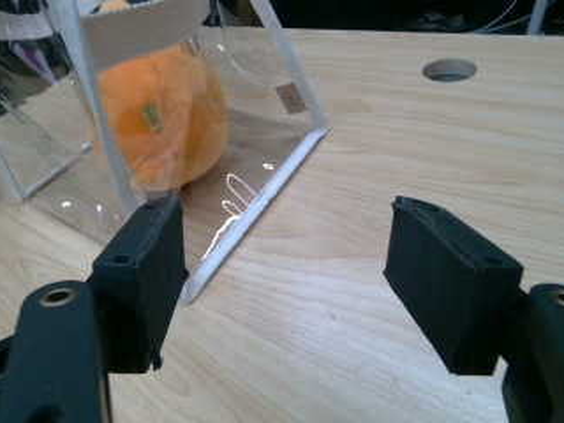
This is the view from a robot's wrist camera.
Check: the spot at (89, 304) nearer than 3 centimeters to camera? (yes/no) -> No.
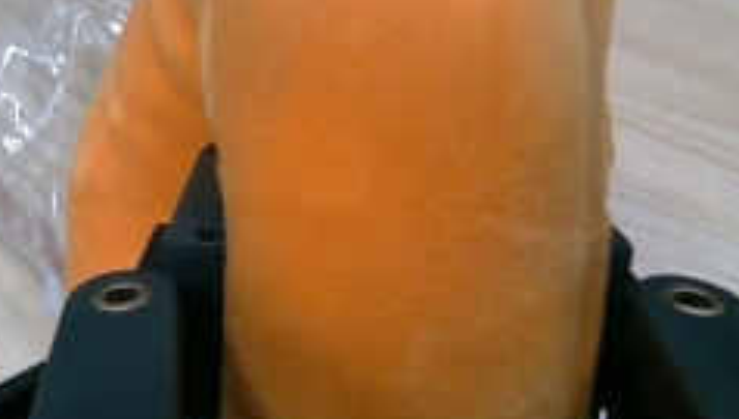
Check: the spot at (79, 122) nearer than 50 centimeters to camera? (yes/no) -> Yes.
